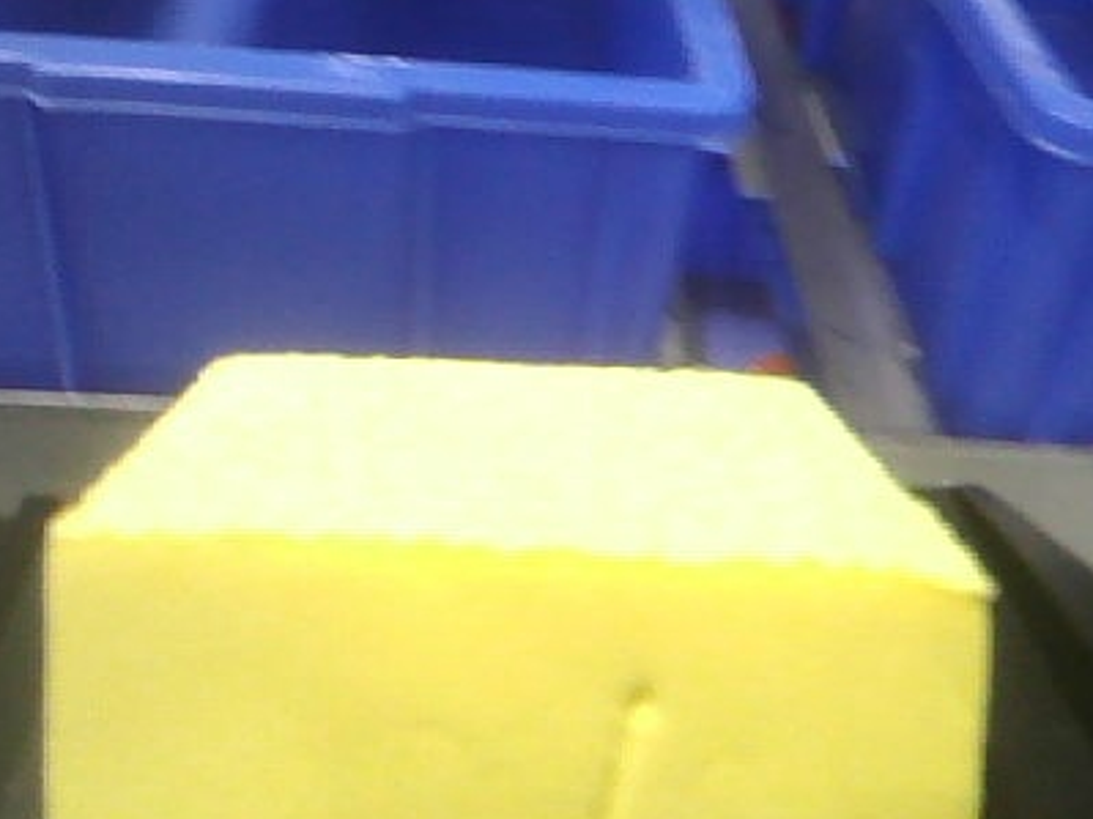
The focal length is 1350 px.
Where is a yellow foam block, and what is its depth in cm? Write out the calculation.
Position in the image: (505, 699)
Edge pixels: (45, 635), (990, 635)
Size in pixels = 990 − 45 = 945 px
Real size ≈ 5.4 cm
Depth = focal length × real size / size in pixels = 1350 × 5.4 / 945 = 7.7 cm
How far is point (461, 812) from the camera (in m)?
0.080
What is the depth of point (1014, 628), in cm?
9.9
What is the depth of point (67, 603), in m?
0.077
